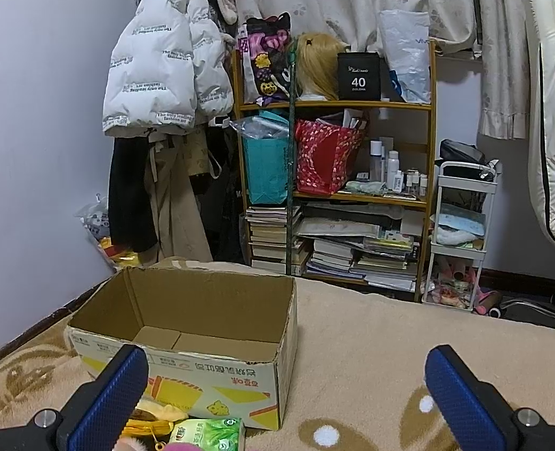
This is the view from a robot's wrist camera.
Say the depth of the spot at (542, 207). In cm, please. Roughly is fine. 61
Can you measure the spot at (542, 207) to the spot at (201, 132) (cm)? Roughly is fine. 116
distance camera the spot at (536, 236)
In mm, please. 1076
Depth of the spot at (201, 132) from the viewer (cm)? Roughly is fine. 122
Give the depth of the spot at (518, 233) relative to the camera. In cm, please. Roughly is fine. 112
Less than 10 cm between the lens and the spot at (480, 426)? yes
